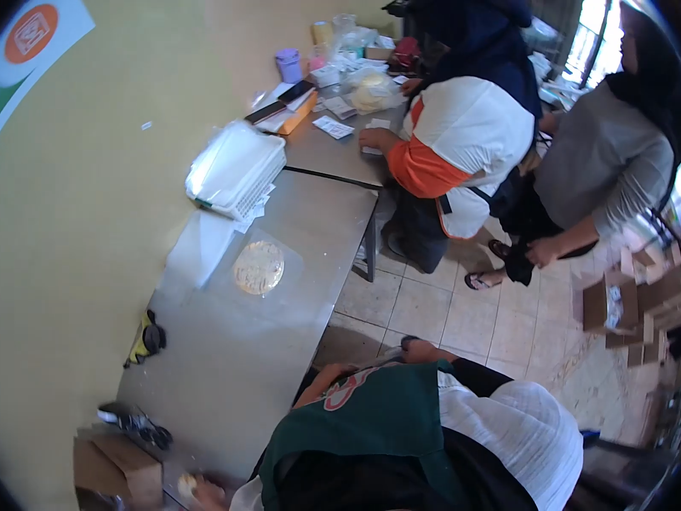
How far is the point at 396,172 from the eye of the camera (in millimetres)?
604

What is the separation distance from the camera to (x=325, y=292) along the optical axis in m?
0.652

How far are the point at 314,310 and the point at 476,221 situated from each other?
22.33 inches

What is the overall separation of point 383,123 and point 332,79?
460 mm

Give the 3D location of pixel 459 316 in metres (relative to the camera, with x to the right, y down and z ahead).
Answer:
(0.657, 0.336, 1.309)

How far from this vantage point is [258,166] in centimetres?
72.2

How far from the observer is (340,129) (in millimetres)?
894

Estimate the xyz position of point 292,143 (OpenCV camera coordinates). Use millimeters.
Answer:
(-180, -428, 923)

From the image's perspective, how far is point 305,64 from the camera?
3.412 ft

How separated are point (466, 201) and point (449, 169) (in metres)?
0.236

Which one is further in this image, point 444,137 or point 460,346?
point 460,346

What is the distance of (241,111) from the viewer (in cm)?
84.0

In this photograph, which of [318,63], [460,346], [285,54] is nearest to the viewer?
[285,54]

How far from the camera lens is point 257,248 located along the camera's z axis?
2.352 ft

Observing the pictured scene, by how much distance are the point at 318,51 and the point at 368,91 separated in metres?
0.443

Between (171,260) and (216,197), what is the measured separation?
0.897 ft

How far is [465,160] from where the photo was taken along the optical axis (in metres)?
0.482

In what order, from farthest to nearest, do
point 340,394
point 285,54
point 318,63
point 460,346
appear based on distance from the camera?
point 460,346
point 318,63
point 285,54
point 340,394

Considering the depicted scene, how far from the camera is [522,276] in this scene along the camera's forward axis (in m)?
0.999

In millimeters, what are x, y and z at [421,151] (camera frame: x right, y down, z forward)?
(181, -232, 530)

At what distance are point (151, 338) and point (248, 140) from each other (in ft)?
2.379

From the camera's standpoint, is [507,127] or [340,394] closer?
[340,394]

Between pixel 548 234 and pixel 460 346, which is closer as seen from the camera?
pixel 548 234
